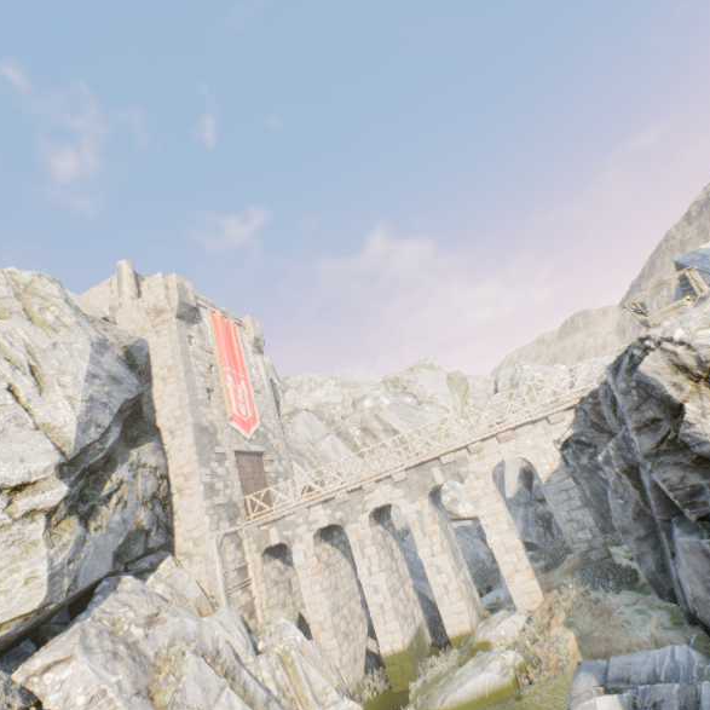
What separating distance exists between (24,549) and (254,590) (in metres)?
11.0

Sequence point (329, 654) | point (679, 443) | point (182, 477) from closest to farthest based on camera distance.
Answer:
point (679, 443) → point (329, 654) → point (182, 477)

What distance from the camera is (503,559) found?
15943mm

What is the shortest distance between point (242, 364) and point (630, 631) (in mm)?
23382

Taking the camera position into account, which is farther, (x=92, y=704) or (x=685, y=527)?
(x=92, y=704)

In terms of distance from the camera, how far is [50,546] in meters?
11.3

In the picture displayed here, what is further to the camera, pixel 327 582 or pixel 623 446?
pixel 327 582

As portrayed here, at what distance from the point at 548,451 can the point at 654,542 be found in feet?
16.8

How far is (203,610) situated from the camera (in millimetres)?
16161

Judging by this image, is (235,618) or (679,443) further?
(235,618)

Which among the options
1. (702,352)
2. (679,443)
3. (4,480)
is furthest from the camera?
(4,480)

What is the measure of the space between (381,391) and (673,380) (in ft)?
103

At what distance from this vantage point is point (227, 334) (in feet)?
87.2

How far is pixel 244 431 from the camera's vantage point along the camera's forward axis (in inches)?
930

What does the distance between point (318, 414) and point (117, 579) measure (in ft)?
76.8

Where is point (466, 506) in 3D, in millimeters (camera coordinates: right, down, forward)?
(8731, 11825, 30402)

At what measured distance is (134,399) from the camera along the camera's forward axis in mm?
19206

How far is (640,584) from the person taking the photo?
1298cm

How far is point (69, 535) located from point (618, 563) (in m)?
19.4

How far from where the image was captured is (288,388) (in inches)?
1516

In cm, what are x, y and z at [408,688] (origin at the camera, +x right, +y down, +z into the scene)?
(219, 1359, 1604)

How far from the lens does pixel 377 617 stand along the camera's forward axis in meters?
17.1

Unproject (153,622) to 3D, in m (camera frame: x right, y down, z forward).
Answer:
(-6.58, 8.73, 12.95)
